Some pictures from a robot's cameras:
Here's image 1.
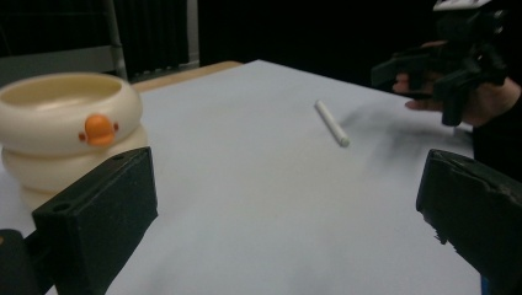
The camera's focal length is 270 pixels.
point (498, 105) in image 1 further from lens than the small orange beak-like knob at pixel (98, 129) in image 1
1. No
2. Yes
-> 2.
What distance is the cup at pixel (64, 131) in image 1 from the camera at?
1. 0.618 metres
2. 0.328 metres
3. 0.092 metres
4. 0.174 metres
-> 4.
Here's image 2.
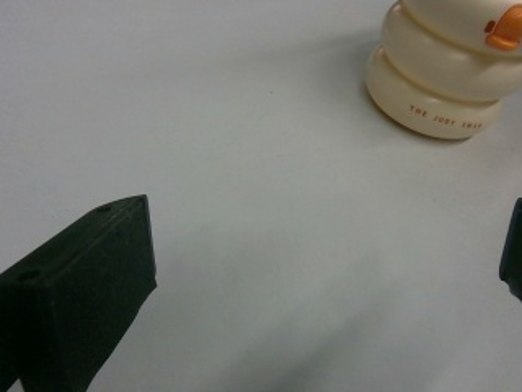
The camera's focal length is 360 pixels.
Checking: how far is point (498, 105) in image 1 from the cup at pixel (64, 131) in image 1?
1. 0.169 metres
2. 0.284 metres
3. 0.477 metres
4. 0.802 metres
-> 3.
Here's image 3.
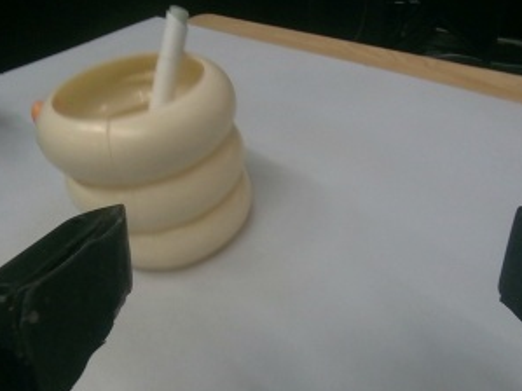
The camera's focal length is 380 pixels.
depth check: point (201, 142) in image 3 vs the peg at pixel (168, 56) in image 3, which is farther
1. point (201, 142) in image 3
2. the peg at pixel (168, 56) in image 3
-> 2.
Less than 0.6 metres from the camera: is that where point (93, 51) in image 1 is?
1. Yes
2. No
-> 2.
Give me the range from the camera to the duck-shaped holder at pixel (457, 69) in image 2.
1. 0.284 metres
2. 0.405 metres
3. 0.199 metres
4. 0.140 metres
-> 3.
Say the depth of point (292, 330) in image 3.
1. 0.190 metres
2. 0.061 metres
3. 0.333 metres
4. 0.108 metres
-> 1.
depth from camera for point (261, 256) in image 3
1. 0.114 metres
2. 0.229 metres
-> 2.
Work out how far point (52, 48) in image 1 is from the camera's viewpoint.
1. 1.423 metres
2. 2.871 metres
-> 1.
